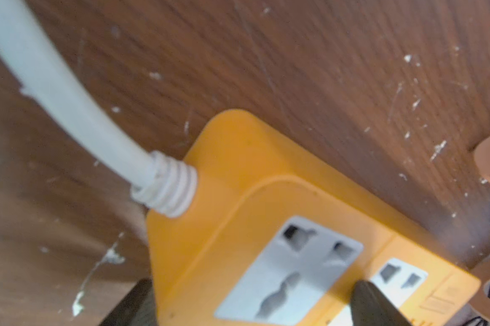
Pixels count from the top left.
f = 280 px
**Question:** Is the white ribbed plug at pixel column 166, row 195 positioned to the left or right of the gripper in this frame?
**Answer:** left

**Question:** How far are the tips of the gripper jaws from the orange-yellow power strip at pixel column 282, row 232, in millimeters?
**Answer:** 39

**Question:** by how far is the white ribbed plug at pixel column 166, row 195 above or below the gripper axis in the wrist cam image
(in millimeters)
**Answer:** up 45

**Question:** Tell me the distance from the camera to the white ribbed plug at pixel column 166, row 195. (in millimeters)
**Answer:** 63

